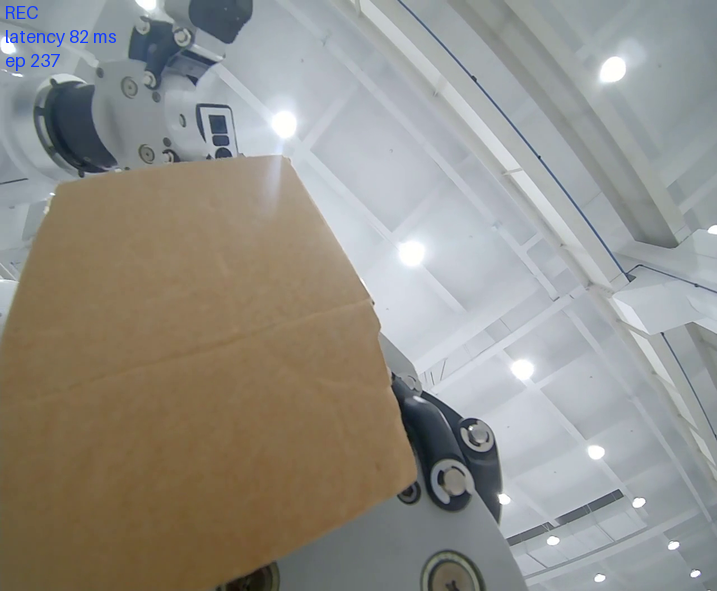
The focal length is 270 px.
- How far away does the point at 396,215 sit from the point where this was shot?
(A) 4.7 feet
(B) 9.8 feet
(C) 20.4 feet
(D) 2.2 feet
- C
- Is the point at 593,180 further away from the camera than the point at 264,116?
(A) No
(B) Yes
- A
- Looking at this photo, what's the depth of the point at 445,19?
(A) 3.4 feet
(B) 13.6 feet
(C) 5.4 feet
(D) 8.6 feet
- B
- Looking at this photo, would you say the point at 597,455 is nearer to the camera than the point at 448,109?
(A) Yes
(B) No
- B
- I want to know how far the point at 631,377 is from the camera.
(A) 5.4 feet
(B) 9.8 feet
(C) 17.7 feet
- C
